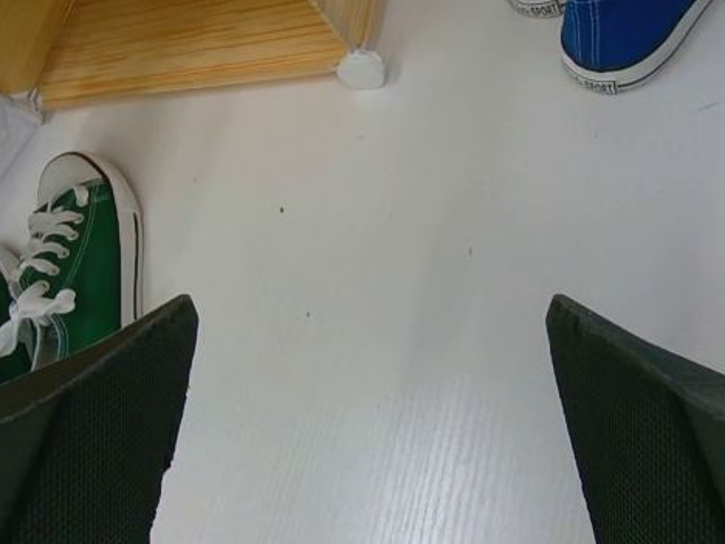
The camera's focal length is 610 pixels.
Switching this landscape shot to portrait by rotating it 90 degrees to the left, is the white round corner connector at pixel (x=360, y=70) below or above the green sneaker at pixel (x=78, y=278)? Above
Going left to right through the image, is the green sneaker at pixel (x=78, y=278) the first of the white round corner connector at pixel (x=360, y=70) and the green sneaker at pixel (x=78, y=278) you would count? Yes
